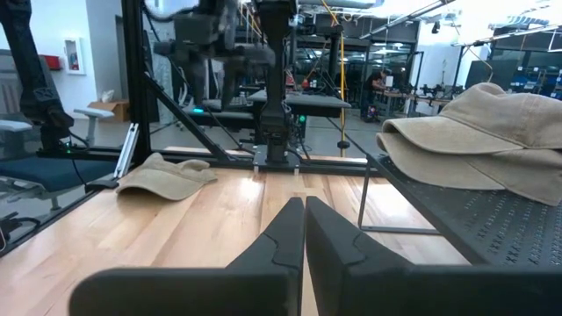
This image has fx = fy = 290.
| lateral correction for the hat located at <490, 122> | right |
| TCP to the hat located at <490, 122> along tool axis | 22.6 centimeters |
